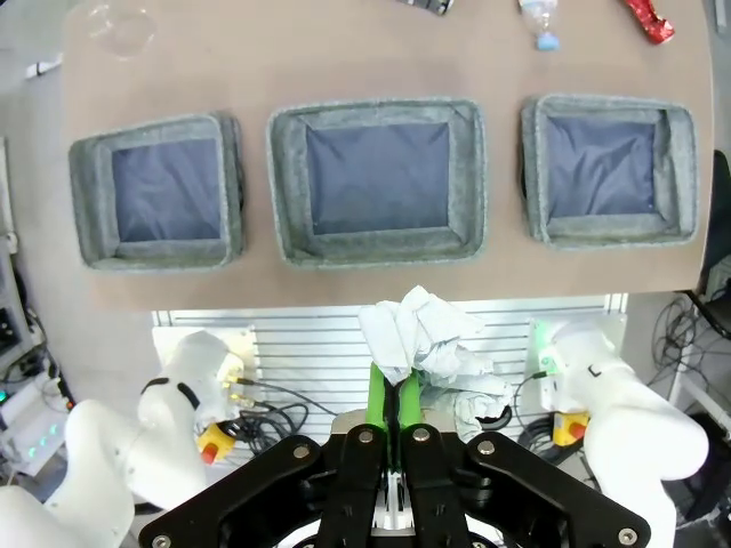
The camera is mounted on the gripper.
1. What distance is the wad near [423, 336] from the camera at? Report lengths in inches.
5.3 inches
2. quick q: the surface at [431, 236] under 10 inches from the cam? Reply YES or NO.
NO
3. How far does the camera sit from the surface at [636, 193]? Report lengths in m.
0.582 meters
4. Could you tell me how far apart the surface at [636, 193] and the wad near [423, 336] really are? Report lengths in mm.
640 millimeters
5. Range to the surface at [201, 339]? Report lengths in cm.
84.3 centimeters
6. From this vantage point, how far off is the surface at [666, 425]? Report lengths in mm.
472 millimeters
